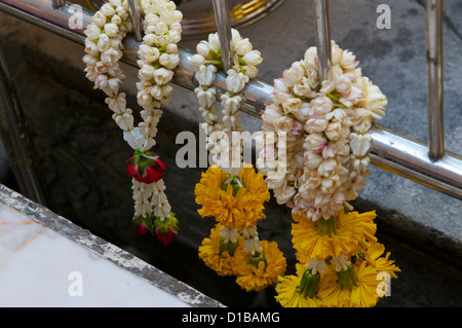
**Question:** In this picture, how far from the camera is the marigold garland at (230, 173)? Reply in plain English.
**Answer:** Maybe 77.6 cm.

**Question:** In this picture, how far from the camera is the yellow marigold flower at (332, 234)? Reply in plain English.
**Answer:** Maybe 72.3 cm.

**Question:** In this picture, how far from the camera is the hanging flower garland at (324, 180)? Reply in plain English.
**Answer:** Maybe 67.5 cm.

